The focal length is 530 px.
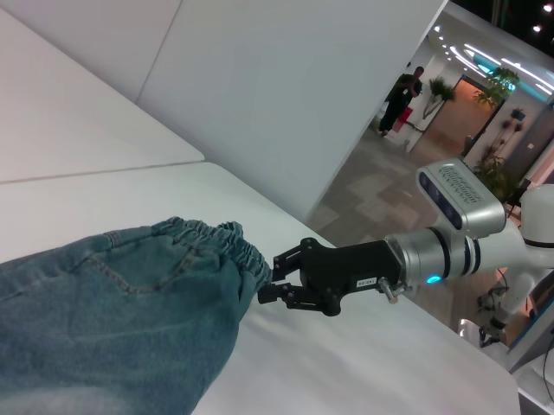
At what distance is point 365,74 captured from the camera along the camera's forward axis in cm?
85.2

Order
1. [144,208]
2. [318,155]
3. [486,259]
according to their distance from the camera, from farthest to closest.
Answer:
[318,155] → [144,208] → [486,259]

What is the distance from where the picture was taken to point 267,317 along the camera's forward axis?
1.840 feet

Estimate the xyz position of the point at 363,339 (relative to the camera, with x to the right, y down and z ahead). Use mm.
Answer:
(111, 154, 631)

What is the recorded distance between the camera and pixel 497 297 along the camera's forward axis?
91.66 inches

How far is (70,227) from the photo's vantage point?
0.518 m

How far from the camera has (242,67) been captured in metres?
0.924

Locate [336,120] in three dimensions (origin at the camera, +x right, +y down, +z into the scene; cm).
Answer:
(10.8, -14.9, 87.7)

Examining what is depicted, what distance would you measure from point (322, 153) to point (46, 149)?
17.26 inches

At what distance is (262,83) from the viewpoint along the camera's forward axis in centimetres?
91.5

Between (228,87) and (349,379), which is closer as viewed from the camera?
(349,379)

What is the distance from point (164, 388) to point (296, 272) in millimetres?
321

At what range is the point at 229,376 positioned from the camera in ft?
1.469

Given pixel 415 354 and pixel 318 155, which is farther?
pixel 318 155

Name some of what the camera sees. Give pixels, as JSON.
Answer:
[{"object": "waist", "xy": [209, 236]}]

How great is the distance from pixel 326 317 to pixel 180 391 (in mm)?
269

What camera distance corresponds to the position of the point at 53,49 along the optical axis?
1006 mm

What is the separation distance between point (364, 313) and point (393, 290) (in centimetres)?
19.2
